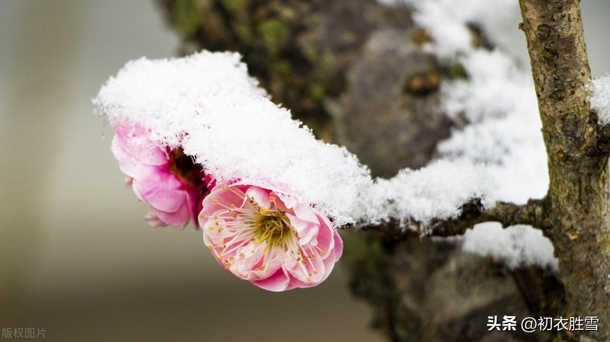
### The open plum flower near (268, 237) from the spot at (178, 99), distance? A rough figure will do.
around 0.03 m

### The spot at (243, 139) from the pink petal near (140, 145), distance? A rough figure will do.
around 0.02 m

### The small twig near (468, 220) from the flower center near (271, 227), distance? A rough figure will do.
around 0.04 m

### The spot at (569, 253) from the spot at (316, 265), distance? A rough figure will do.
around 0.05 m

### Along the viewing direction, how far away is the small twig? A rough figure will do.
around 0.12 m

